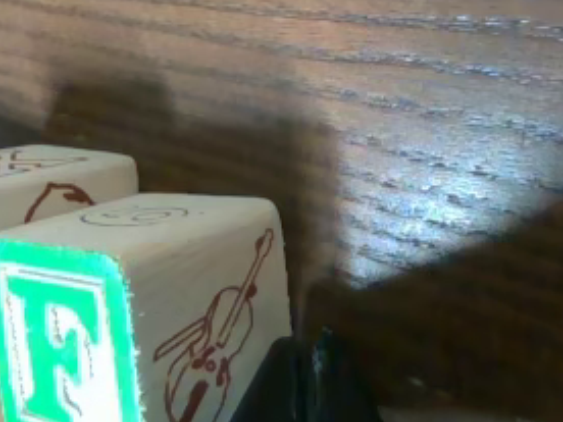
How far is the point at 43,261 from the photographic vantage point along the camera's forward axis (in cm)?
8.3

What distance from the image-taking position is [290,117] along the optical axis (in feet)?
0.31

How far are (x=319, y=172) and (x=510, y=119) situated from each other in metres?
0.03

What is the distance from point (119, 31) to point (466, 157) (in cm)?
6.3

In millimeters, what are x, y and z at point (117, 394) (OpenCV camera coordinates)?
(-19, 21, 80)

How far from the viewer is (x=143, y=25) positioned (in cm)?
10.7

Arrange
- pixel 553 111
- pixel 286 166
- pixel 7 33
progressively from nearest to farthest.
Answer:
1. pixel 553 111
2. pixel 286 166
3. pixel 7 33

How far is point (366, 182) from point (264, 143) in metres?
0.02

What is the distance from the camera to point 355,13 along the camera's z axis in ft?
0.28

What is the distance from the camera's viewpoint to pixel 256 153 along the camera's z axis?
0.324 ft

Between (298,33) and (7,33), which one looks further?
(7,33)

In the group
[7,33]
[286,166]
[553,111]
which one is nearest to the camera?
[553,111]

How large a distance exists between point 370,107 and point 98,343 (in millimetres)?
44

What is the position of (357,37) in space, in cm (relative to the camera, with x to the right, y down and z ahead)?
(1.0, -2.3, 8.4)

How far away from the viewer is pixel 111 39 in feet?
0.37

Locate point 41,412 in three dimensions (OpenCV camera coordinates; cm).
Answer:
(-3.1, 2.6, 9.0)

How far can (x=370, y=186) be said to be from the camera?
88 millimetres

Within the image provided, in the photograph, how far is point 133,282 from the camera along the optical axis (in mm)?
76

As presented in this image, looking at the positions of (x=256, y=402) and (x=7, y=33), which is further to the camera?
(x=7, y=33)

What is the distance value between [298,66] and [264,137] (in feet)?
0.04

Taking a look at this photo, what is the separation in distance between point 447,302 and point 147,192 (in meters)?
0.06

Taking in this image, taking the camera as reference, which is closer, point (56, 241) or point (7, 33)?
point (56, 241)

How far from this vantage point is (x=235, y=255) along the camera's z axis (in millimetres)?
89
